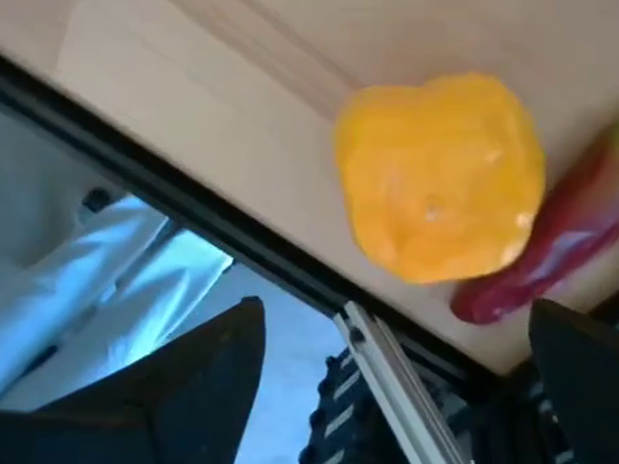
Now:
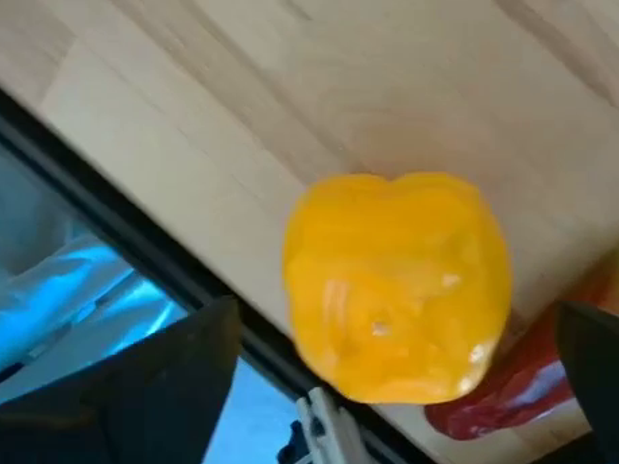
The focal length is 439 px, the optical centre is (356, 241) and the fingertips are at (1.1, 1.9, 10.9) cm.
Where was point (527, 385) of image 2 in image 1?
[542, 259]
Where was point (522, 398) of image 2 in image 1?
[537, 273]
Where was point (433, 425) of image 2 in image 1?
[457, 315]
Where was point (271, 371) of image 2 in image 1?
[307, 293]
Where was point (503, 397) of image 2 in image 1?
[521, 274]
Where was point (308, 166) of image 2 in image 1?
[321, 94]
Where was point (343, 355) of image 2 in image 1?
[398, 242]
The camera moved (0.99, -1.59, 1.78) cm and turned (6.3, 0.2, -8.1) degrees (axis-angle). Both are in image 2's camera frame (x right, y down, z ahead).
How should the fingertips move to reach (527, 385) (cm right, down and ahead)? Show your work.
Same point in image 1: (542, 259)
Lens distortion: small
Without the rotation = (542, 259) rotated by (-6.3, -0.2, 8.1) degrees = (535, 334)
Disparity in y = 334 - 385 = -51 px
Pixels from centre = 334 - 241 = 93 px
Depth = (focal length * move down - pixels from centre * move ahead) / disparity = (439 * (-1.59) - 93 * 1.78) / (-51) = (-698.01 - 165.54) / (-51) = -863.55 / (-51) = 16.9 cm
Right of the camera = (x - centre x) * depth / focal length = (527 - 356) * 16.9 / 439 = 6.6 cm
Down from the camera = (y - centre y) * depth / focal length = (385 - 241) * 16.9 / 439 = 5.5 cm
Offset = (right, down, depth) - fingertips = (6.6, 5.5, 16.9) - (1.1, 1.9, 10.9) = (5.5, 3.6, 6.0) cm
Is that point where the fingertips would close? no
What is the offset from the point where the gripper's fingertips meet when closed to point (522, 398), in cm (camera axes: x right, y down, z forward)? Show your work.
Same point in image 1: (537, 273)
Lens distortion: small
Without the rotation = (537, 273) rotated by (-6.3, -0.2, 8.1) degrees = (528, 348)
Disparity in y = 348 - 398 = -50 px
Pixels from centre = 348 - 241 = 107 px
Depth = (focal length * move down - pixels from centre * move ahead) / disparity = (439 * (-1.59) - 107 * 1.78) / (-50) = (-698.01 - 190.46) / (-50) = -888.47 / (-50) = 17.8 cm
Right of the camera = (x - centre x) * depth / focal length = (522 - 356) * 17.8 / 439 = 6.7 cm
Down from the camera = (y - centre y) * depth / focal length = (398 - 241) * 17.8 / 439 = 6.4 cm
Offset = (right, down, depth) - fingertips = (6.7, 6.4, 17.8) - (1.1, 1.9, 10.9) = (5.6, 4.5, 6.9) cm
Is that point where the fingertips would close? no
